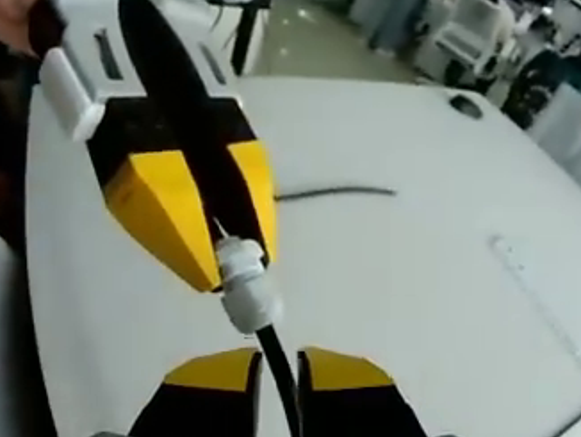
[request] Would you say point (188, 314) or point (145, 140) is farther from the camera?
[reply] point (188, 314)
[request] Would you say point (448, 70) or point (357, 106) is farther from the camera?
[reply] point (448, 70)
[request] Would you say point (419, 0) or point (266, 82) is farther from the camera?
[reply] point (419, 0)
